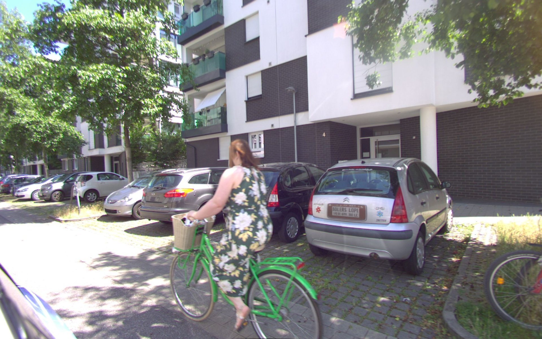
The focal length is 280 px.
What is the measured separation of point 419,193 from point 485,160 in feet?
23.5

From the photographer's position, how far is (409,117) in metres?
11.2

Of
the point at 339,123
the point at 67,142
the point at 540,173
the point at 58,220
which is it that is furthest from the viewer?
the point at 67,142

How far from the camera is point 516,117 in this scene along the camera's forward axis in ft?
27.3

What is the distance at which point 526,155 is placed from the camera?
816 centimetres

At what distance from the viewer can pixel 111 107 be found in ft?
33.1

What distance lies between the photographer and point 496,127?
343 inches

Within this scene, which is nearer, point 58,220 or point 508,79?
point 508,79

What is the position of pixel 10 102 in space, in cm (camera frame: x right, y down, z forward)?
(-1543, -390, 1698)

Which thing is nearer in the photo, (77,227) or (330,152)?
(77,227)

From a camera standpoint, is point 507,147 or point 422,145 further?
point 422,145

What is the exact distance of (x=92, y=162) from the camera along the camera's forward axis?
29.3m

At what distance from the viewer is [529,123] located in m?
8.04

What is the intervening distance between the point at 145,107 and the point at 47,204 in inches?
378

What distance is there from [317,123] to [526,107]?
6.48m

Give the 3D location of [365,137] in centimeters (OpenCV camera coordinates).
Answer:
(459, -140, 1311)

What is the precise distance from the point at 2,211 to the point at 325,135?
1482 centimetres

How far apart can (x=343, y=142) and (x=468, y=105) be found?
4555mm

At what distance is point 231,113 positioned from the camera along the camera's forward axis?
15.0 meters

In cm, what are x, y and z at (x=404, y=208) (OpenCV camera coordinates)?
(173, 49, 354)

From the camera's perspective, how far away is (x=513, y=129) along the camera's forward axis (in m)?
8.36

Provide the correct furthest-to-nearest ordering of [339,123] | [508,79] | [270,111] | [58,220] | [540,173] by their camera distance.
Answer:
[270,111], [339,123], [58,220], [540,173], [508,79]

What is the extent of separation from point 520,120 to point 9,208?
21821mm
